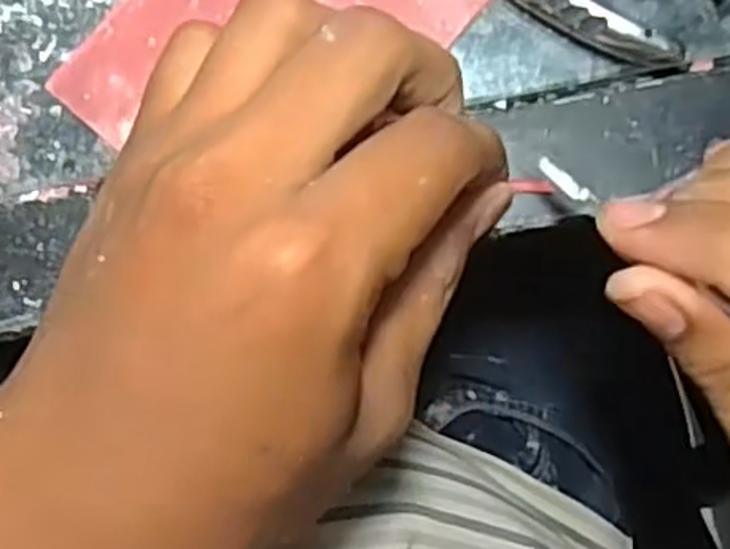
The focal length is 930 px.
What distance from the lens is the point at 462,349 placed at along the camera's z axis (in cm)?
37.5

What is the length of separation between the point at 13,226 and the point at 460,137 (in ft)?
0.421

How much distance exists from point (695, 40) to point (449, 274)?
0.096 m

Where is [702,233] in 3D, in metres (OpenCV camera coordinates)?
(0.069, -0.009, 0.188)

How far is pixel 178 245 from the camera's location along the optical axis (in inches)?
6.87

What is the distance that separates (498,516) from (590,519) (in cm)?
9.8

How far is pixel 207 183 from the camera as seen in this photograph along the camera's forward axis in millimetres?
175

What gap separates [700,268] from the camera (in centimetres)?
18.9

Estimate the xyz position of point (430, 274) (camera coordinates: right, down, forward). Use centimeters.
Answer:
(1.6, -0.1, 21.9)

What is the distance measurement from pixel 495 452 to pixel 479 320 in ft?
0.169

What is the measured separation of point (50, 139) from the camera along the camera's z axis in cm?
24.7

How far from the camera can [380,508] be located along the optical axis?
0.974 ft

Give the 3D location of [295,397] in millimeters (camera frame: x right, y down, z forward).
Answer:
(-13, 22, 174)

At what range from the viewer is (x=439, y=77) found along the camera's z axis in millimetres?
212

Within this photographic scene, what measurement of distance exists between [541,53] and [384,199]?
0.094m

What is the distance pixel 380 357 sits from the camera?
0.208m

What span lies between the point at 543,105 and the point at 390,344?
83 millimetres

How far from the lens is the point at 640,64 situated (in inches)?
9.66
